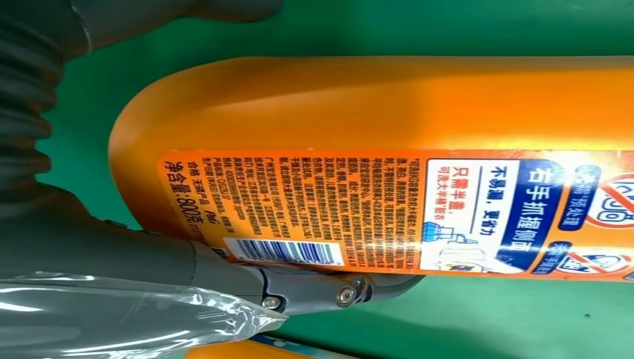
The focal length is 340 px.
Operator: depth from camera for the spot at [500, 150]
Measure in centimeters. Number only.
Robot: 7.9
